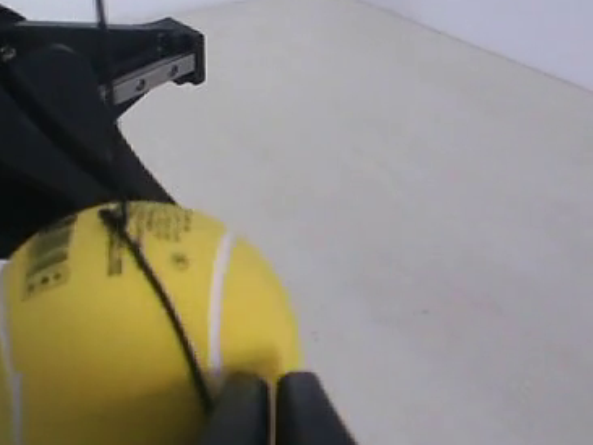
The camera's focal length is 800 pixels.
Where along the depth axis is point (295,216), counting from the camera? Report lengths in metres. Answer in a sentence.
The camera is separated from point (295,216) by 0.54 metres.
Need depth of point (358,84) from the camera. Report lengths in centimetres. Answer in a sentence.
Along the camera's viewing axis, point (358,84) is 73 centimetres out.
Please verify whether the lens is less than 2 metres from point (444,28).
Yes.
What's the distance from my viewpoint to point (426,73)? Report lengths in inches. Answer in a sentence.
The camera sees point (426,73) at a depth of 30 inches.
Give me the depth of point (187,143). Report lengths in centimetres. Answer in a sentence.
Along the camera's viewing axis, point (187,143) is 64 centimetres out.
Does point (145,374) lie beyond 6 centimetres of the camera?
Yes.
